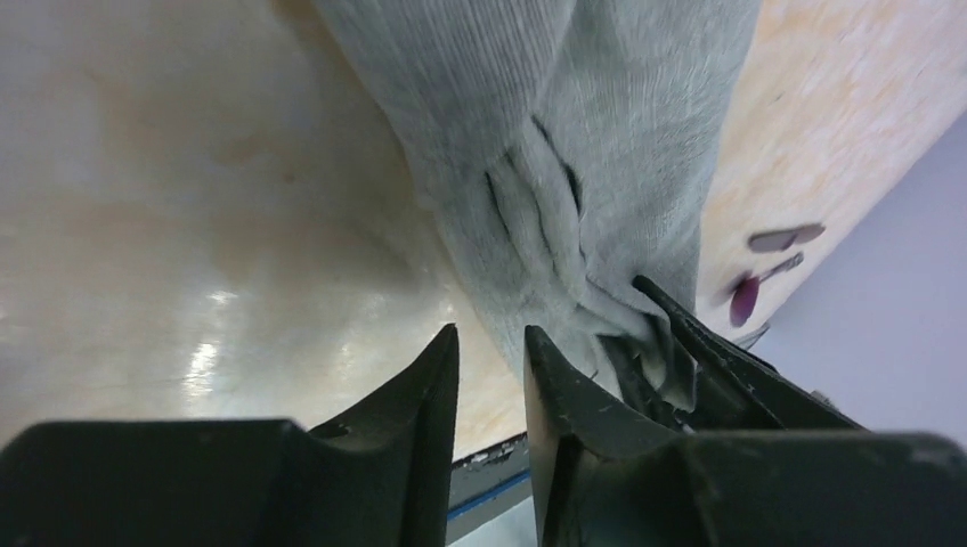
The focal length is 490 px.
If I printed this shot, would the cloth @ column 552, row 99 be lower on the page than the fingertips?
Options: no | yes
no
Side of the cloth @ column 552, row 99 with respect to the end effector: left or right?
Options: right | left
right
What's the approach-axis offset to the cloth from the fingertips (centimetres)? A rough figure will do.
3 cm
